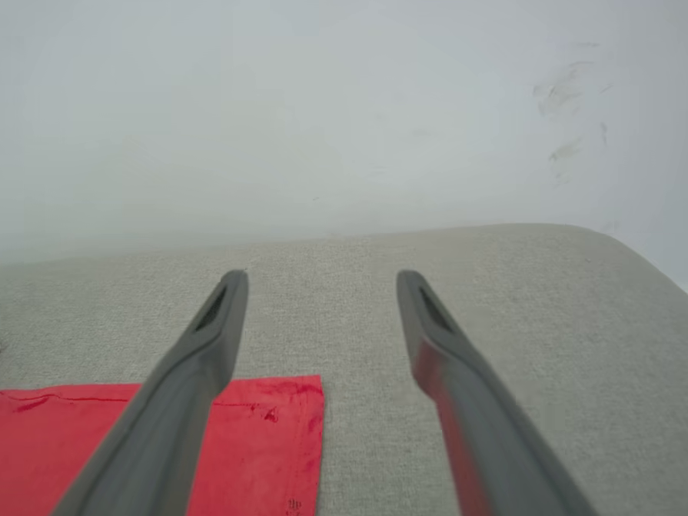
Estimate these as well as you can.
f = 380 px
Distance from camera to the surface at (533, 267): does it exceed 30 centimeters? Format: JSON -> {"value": true}
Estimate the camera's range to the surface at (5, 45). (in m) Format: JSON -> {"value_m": 0.459}
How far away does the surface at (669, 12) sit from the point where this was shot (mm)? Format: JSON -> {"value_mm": 473}
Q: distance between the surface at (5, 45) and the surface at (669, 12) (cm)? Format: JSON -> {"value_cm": 86.9}
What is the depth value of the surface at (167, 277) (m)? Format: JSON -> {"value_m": 0.396}
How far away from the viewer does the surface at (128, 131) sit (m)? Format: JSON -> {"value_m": 0.528}
